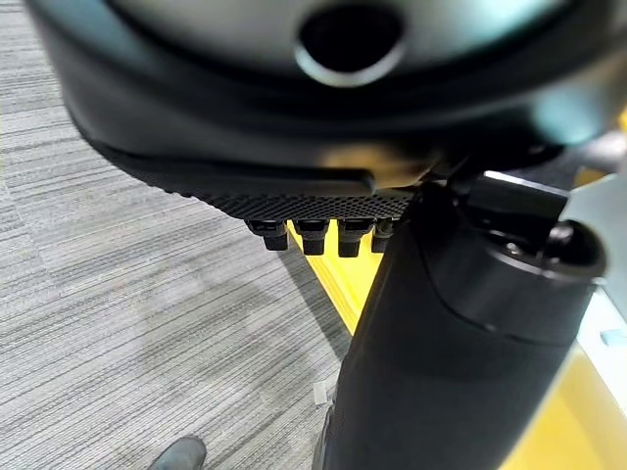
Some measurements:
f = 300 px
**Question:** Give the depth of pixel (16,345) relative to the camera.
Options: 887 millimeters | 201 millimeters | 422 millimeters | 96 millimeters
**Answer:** 422 millimeters

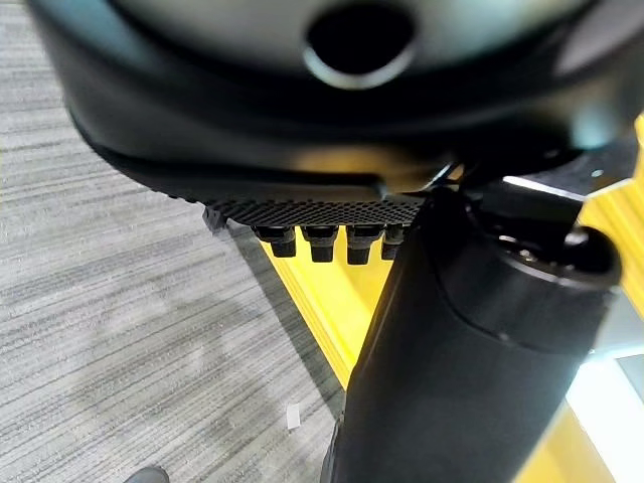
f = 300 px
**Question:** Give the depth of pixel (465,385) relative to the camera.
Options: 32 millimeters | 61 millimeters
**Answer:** 61 millimeters

